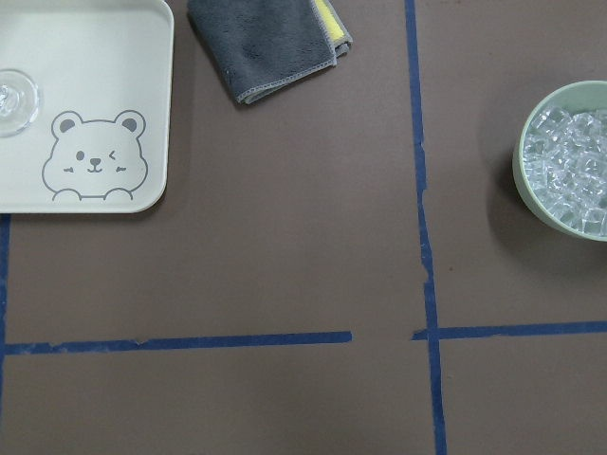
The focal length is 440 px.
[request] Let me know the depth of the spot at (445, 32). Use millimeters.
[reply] 435
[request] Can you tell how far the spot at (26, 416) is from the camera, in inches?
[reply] 15.4
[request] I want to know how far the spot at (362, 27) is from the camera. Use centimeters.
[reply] 43.9
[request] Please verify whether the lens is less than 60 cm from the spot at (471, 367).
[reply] Yes
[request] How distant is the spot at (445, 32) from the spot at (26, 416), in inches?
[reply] 21.0
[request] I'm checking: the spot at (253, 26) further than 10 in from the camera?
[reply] Yes
